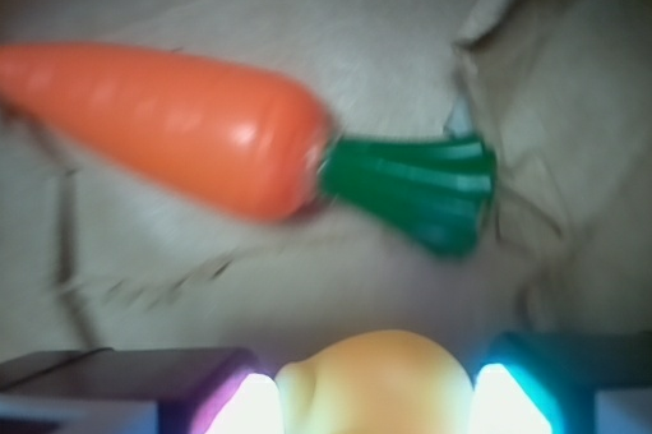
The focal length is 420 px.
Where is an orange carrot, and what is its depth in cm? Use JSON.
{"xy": [234, 135], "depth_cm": 7.7}
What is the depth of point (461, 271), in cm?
9.4
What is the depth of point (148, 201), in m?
0.101
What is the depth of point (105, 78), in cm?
8.3
